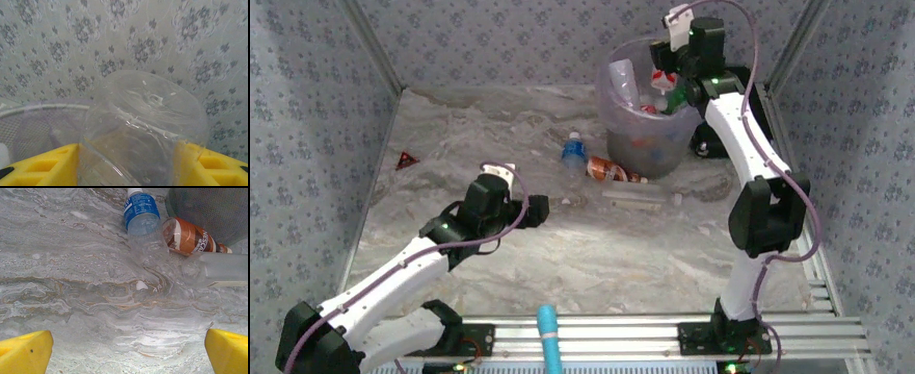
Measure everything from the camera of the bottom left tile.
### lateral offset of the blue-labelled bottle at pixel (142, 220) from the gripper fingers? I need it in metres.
0.024m to the right

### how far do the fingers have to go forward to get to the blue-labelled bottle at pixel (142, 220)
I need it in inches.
approx. 8.0in

